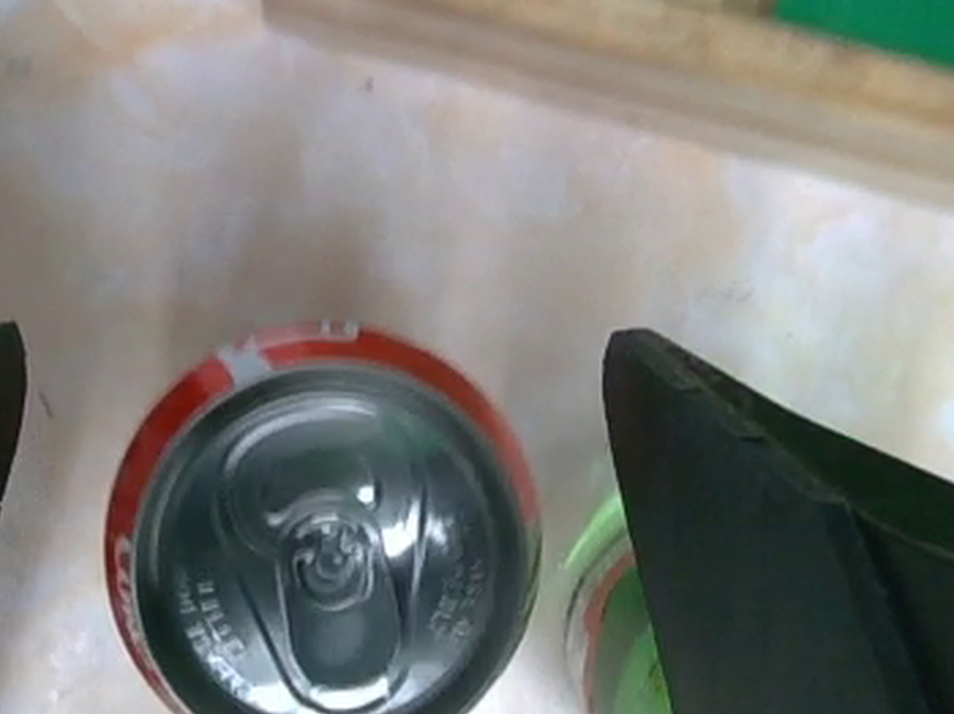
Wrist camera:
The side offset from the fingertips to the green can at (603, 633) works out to 6 cm right.
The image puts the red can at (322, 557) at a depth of 14 cm.
